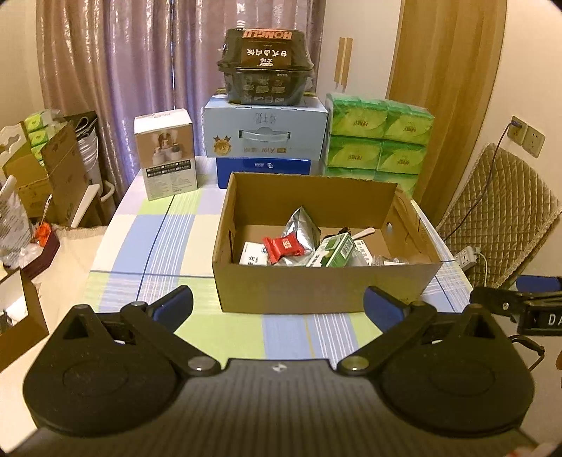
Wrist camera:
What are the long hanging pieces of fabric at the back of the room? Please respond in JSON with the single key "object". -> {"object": "curtains"}
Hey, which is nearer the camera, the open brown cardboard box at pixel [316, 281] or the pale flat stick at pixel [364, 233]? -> open brown cardboard box
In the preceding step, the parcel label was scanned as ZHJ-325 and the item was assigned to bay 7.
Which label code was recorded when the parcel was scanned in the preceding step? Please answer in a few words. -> ZHJ-325
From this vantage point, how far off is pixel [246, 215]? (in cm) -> 54
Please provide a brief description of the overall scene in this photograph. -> An open cardboard box containing several packets and other small items rests on a table with a pale striped surface. Behind it are further containers and stacked green packages, with curtains in the background. Dark gripper parts are visible in the foreground.
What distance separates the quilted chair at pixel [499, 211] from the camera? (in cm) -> 70
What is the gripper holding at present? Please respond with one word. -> Nothing
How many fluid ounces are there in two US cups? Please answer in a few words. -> 16 US fluid ounces
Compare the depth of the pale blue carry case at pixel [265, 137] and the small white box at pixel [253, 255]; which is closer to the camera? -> small white box
